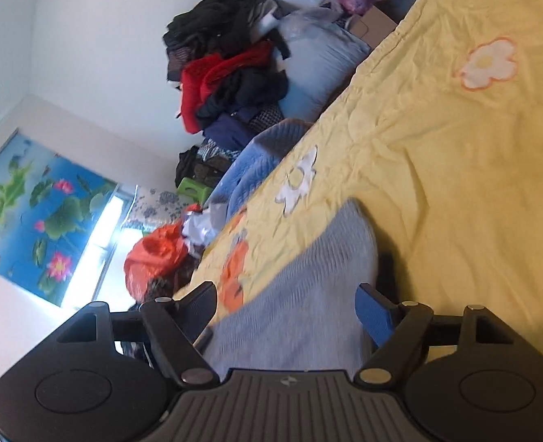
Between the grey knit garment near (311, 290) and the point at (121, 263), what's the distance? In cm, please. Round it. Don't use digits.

Two hundred thirty centimetres

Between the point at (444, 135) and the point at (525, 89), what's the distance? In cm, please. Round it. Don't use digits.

Eight centimetres

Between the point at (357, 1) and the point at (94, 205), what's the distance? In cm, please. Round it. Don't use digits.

Two hundred forty-one centimetres

